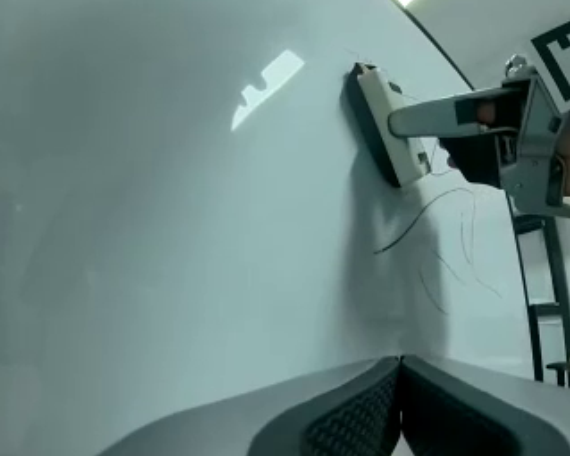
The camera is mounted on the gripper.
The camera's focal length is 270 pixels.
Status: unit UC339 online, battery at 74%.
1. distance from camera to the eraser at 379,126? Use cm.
21.7 cm
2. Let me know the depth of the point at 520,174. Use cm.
14.9 cm
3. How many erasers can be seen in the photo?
There is one eraser.
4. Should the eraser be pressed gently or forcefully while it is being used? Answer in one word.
Gently
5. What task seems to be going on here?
A robot seems to be wiping marks off a whiteboard.
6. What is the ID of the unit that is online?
The unit's ID is UC339.
